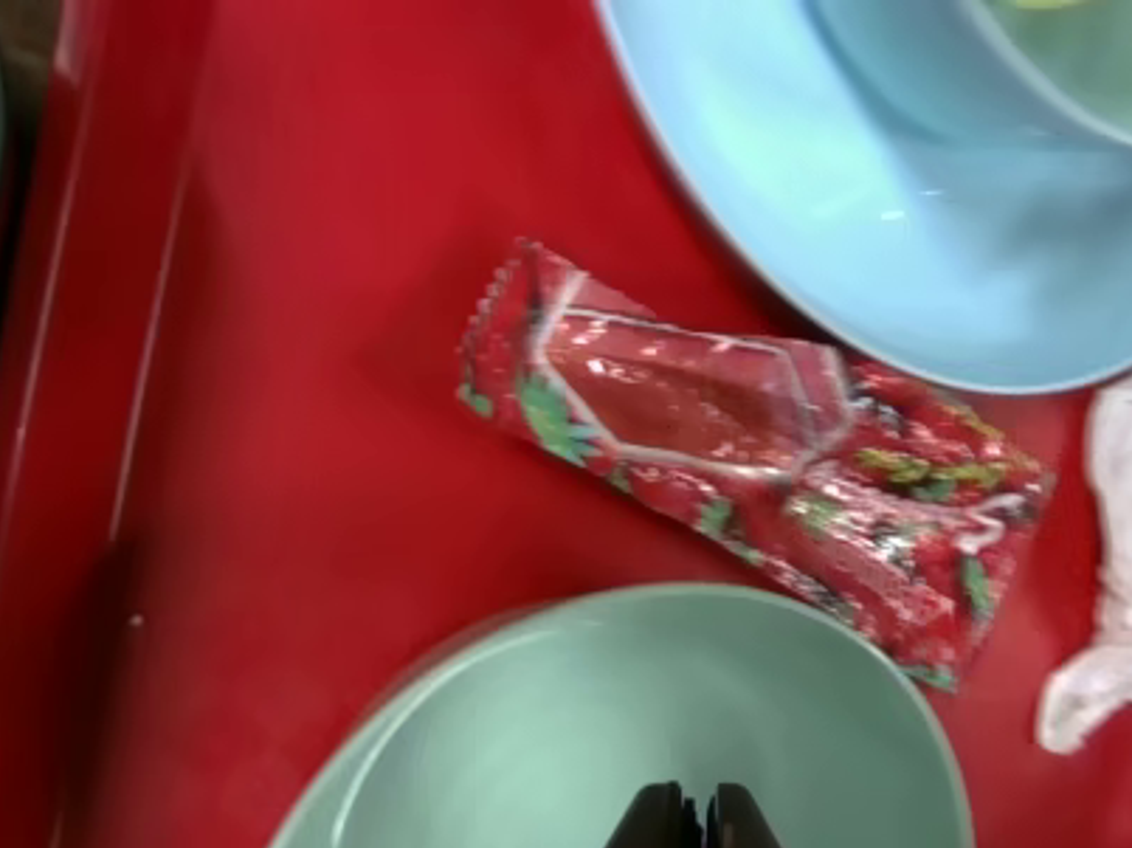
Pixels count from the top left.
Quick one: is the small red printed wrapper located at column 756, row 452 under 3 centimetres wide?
No.
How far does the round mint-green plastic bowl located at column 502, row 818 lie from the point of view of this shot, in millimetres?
160 millimetres.
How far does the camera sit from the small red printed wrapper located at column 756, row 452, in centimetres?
17.6 centimetres.
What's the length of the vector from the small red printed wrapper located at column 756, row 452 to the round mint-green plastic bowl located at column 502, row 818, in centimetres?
8.1 centimetres.
